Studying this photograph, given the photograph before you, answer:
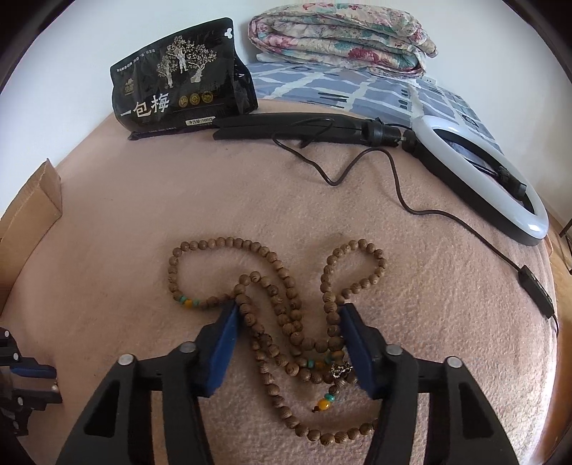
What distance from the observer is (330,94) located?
37.0cm

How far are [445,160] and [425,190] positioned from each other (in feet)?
0.15

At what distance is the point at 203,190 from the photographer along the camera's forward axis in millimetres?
176

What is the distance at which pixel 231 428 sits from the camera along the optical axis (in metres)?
0.08

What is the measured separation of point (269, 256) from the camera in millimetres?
134

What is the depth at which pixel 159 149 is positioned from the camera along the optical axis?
0.23 metres

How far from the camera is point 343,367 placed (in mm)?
93

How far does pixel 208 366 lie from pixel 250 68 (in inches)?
35.80

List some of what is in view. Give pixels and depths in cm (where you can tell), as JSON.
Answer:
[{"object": "black snack bag", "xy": [182, 75], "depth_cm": 19.1}, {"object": "white ring light", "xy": [501, 186]}, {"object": "long wooden bead necklace", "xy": [272, 286]}, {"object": "folded floral quilt", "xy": [340, 36]}, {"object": "black folded stand", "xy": [293, 127], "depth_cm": 20.5}, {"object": "blue-and-white checked sheet", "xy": [340, 89], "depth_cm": 40.4}]

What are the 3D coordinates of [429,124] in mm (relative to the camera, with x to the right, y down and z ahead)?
(196, -172, 223)

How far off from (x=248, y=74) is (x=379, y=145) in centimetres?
18.8

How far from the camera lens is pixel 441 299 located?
4.50 inches

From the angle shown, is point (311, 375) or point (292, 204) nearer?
point (311, 375)

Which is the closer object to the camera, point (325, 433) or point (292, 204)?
point (325, 433)

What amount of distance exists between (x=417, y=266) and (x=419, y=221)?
0.04m

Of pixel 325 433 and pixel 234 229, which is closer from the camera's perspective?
pixel 325 433

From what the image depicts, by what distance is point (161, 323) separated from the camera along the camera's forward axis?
11.0 cm

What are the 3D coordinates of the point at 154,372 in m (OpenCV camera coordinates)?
(-0.050, 0.046, 0.061)
